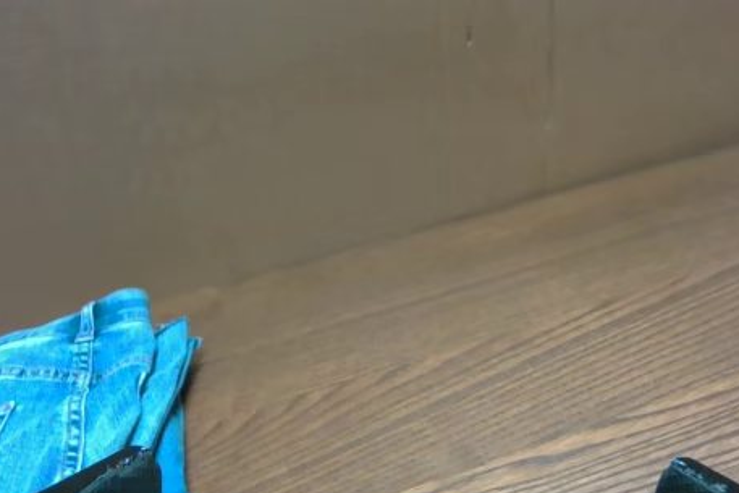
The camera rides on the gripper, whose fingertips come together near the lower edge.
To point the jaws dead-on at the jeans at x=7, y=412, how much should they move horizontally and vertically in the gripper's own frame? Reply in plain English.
The sideways and vertical offset from the gripper's axis to the jeans at x=7, y=412 is 26.8 cm to the left and 15.1 cm down.
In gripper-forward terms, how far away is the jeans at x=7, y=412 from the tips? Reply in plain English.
The jeans at x=7, y=412 lie ahead of the gripper tips, along the gripper axis, by 20.3 cm.
